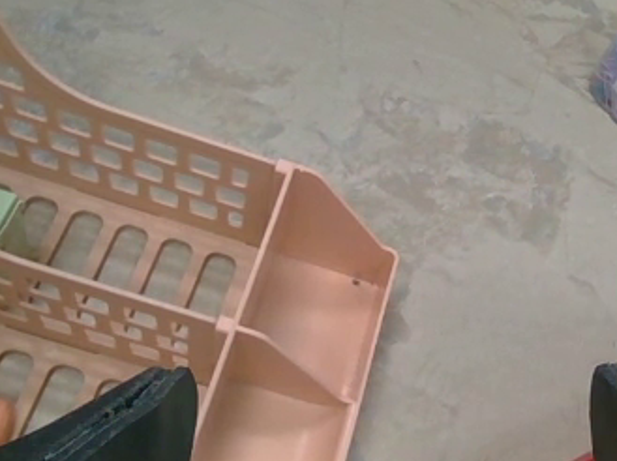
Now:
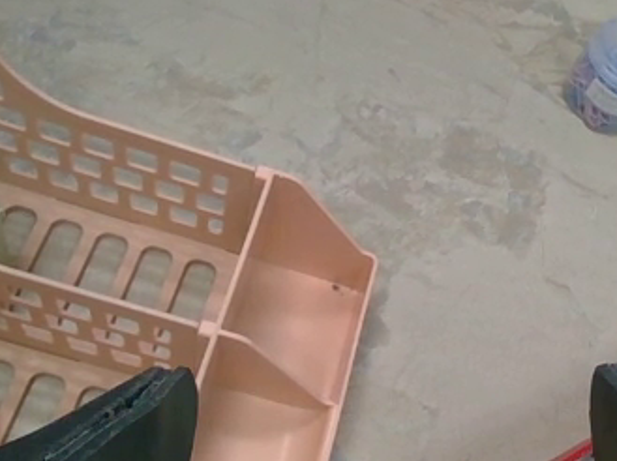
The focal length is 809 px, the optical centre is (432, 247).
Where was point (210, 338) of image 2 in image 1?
[228, 334]
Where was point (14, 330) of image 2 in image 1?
[33, 322]
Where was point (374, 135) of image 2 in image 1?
[396, 128]
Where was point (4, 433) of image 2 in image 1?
[22, 425]
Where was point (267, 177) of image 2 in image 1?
[287, 171]
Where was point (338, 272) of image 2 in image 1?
[358, 267]
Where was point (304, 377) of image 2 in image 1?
[322, 374]
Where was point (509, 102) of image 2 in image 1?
[534, 95]
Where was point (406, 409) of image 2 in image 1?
[425, 407]
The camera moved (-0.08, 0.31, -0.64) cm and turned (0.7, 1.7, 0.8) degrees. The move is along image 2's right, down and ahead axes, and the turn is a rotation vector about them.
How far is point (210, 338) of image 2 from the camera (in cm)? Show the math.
In image 1: (228, 334)
Lens distortion: small
With the camera's turn undone = (228, 334) rotated by (-0.7, -1.7, -0.8) degrees = (203, 348)
Shift in y = 348 - 338 = 10 px
Pixels from centre = 348 - 247 = 101 px
Depth = (focal length · move down - pixels from centre · move ahead) / shift = (809 · 0.31 - 101 · (-0.64)) / 10 = (250.79 - (-64.64)) / 10 = 315.43 / 10 = 31.5 cm
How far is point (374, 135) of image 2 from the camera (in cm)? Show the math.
In image 1: (396, 128)
Lens distortion: small
With the camera's turn undone = (396, 128) rotated by (-0.7, -1.7, -0.8) degrees = (370, 139)
Shift in x = 370 - 374 = -4 px, too small to triangulate
Depth ≈ 50.4 cm
